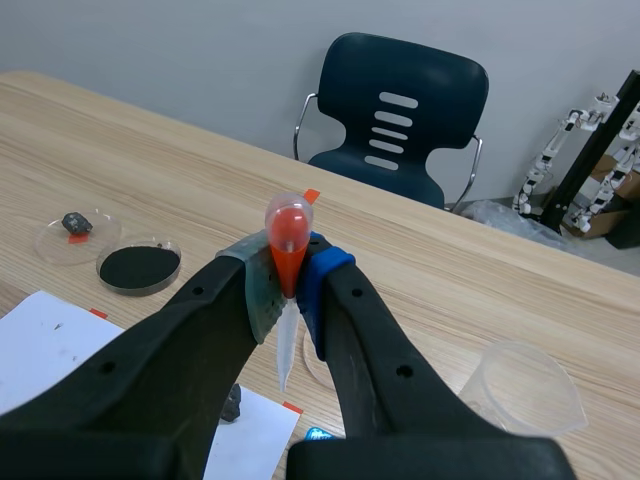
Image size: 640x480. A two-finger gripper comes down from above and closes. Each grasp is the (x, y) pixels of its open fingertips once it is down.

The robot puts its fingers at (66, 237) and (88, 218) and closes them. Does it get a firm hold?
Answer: Yes

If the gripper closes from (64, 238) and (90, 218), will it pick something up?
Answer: Yes

